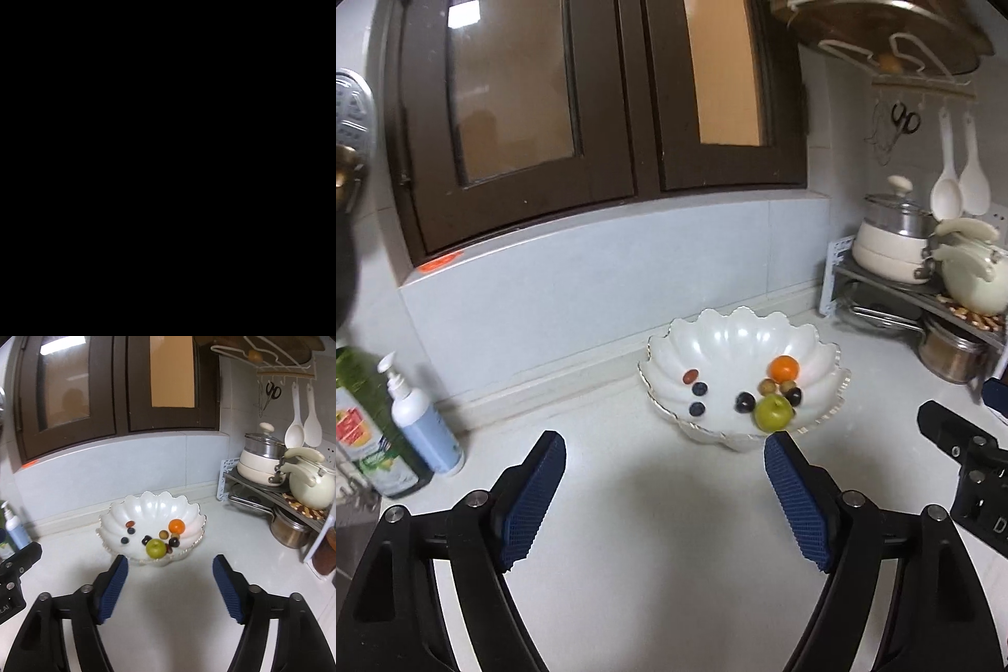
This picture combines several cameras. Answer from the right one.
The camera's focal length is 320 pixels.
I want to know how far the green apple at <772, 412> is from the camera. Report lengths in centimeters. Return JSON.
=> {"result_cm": 35.8}
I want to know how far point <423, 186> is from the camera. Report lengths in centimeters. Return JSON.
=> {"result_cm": 30.7}
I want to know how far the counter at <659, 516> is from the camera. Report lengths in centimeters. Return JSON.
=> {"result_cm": 30.0}
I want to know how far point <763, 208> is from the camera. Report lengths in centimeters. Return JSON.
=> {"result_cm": 50.9}
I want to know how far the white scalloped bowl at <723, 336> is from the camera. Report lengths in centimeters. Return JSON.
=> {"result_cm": 52.8}
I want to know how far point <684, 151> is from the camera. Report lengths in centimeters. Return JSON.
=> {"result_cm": 46.4}
